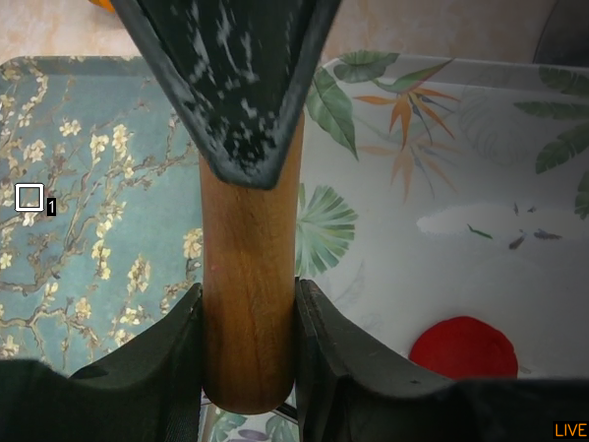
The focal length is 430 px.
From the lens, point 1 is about 40.5 centimetres away.
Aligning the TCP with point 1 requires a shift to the left.
